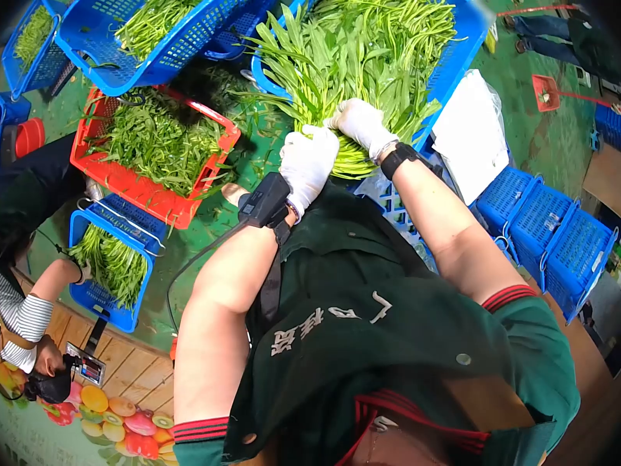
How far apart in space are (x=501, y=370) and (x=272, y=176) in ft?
0.96

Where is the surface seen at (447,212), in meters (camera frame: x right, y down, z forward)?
(0.175, -0.028, 0.269)

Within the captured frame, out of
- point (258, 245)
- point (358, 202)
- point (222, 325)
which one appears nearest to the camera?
point (222, 325)

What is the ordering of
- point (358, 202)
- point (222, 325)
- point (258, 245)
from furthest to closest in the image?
point (358, 202)
point (258, 245)
point (222, 325)

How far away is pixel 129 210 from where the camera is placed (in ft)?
2.76

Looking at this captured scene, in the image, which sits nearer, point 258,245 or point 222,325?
point 222,325

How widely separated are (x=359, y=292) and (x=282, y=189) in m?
0.15

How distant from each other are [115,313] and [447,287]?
4.833 feet

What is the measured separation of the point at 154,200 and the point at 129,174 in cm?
20.2

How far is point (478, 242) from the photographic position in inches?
8.77

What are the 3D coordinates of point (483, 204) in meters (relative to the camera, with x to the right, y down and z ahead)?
(0.976, -0.170, 1.079)

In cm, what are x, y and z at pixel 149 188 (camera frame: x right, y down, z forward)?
(-65.5, -18.8, 80.6)

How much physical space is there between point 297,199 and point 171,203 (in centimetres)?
73.9

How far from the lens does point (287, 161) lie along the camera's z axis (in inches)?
13.46

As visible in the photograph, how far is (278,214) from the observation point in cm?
27.9

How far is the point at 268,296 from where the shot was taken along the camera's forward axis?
302mm

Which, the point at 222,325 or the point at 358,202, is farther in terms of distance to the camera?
the point at 358,202

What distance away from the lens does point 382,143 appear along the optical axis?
1.042ft

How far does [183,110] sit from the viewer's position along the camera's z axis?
2.430 feet

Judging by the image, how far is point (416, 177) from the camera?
0.29 meters

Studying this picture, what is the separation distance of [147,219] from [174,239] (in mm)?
258

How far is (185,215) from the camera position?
774 mm
